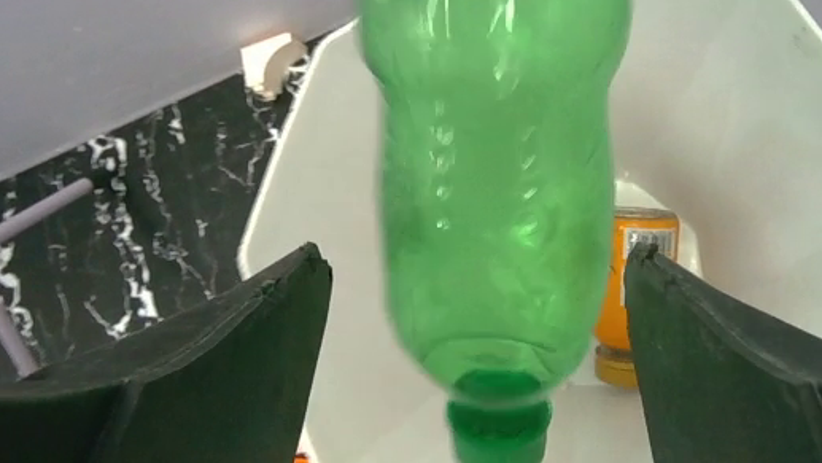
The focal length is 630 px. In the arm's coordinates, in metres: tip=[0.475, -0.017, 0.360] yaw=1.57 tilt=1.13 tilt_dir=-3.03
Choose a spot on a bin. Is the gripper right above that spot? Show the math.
Bin: at (746, 126)
Spot straight below the gripper: (589, 314)
Offset right in the picture: about 0.089 m
Offset up in the picture: about 0.073 m
Picture right, in the arm's axes = (cos(yaw), sin(yaw)) = (cos(1.57), sin(1.57)) = (0.001, 1.000)
Picture up, in the arm's axes = (-sin(yaw), cos(yaw)) = (-1.000, 0.001)
Move = offset right * picture right + offset up * picture up = 0.089 * (0.001, 1.000) + 0.073 * (-1.000, 0.001) = (-0.073, 0.089) m
New position = tip + move = (0.475, -0.017) + (-0.073, 0.089) = (0.402, 0.072) m
Length of the move = sqrt((-0.073)^2 + 0.089^2) = 0.115 m
Lined up (within 0.02 m)? 0.115 >= 0.02, so no
